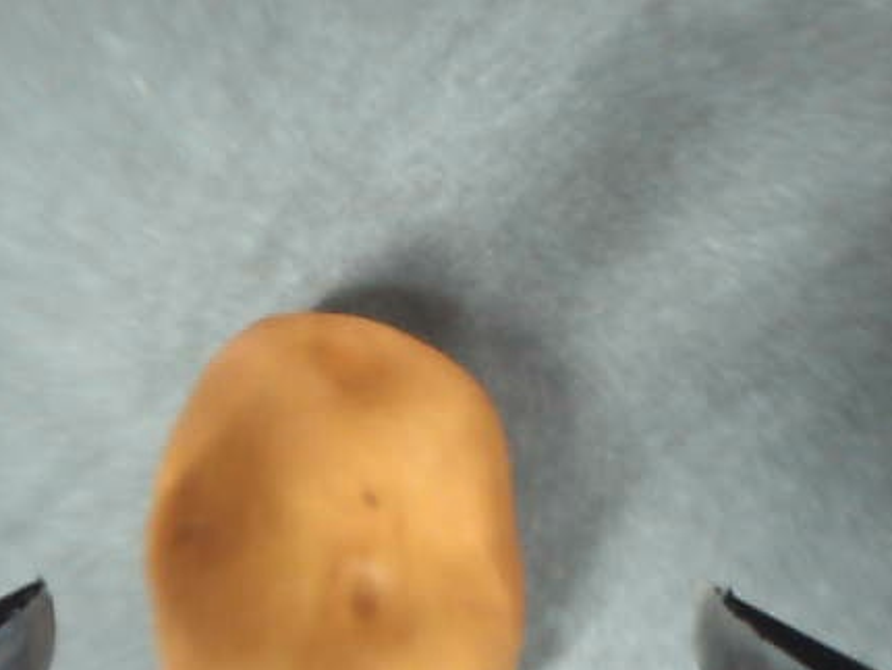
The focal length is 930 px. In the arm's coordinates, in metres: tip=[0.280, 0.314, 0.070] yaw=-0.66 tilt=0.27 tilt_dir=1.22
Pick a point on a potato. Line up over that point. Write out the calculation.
Potato: pixel (337, 585)
Going straight down, the gripper lands at: (392, 603)
Offset right in the picture ~ -0.008 m
Offset up in the picture ~ 0.002 m
Picture right, in the arm's axes = (cos(yaw), sin(yaw)) = (cos(-0.66), sin(-0.66)) = (0.790, -0.613)
Picture up, in the arm's axes = (-sin(yaw), cos(yaw)) = (0.613, 0.790)
Move = offset right * picture right + offset up * picture up = -0.008 * (0.790, -0.613) + 0.002 * (0.613, 0.790) = (-0.005, 0.006) m
Goal = tip + move = (0.280, 0.314) + (-0.005, 0.006) = (0.275, 0.320) m
Distance to move = sqrt((-0.005)**2 + 0.006**2) = 0.008 m
Already lined up (within 0.02 m)? 0.008 < 0.02, so yes
